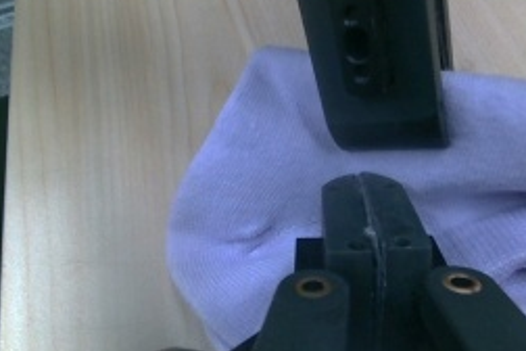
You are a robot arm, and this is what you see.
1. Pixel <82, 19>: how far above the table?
approximately 0.0 cm
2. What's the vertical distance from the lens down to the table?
approximately 11.6 cm
